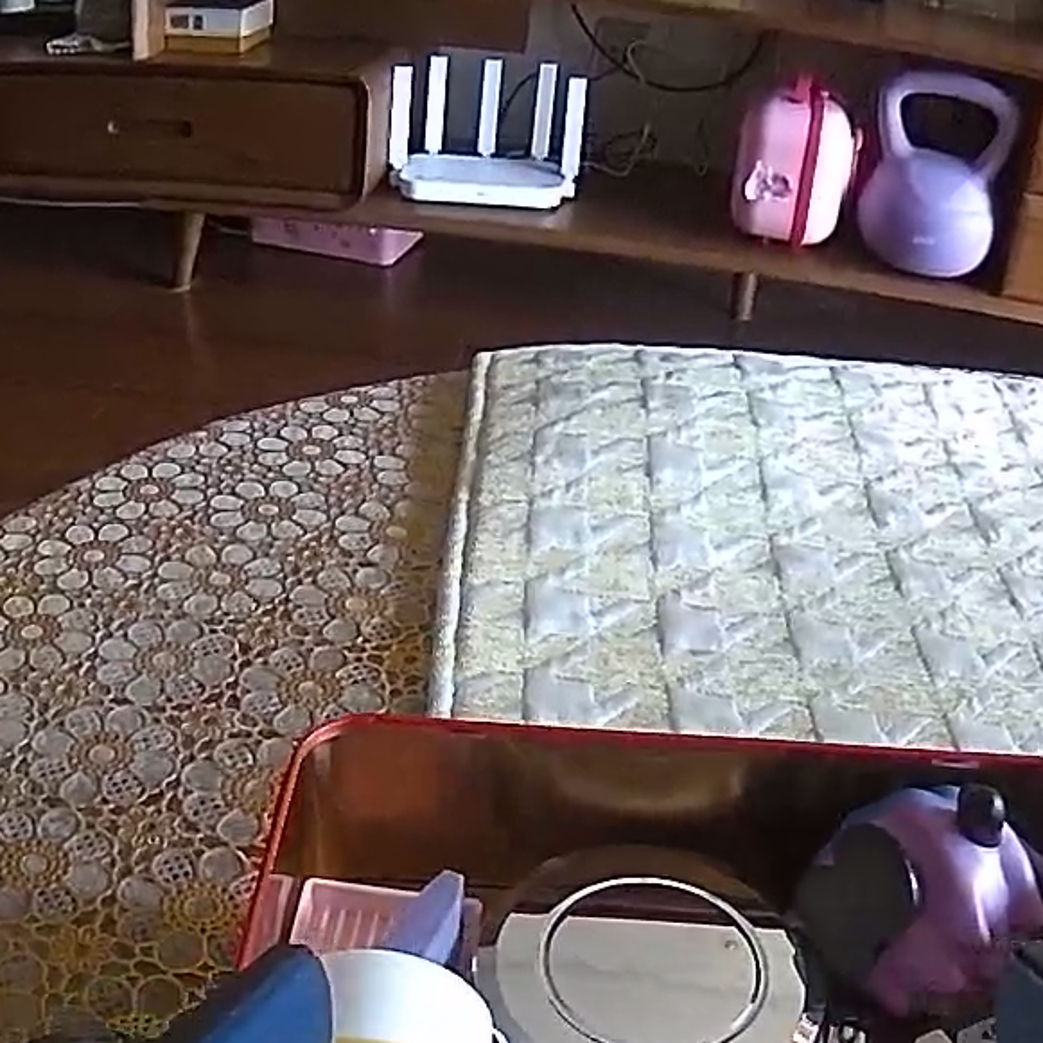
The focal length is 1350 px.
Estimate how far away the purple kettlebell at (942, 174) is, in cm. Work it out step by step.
Real size ≈ 14.7 cm
Opposite edges: (877, 161), (992, 185)
Size in pixels = sqrt((992 - 877)^2 + (185 - 161)^2) = 117 px
Distance from the camera = focal length * real size / size in pixels = 1350 * 14.7 / 117 = 169.6 cm
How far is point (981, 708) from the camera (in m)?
0.42
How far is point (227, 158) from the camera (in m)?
1.60
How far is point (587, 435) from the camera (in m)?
0.51
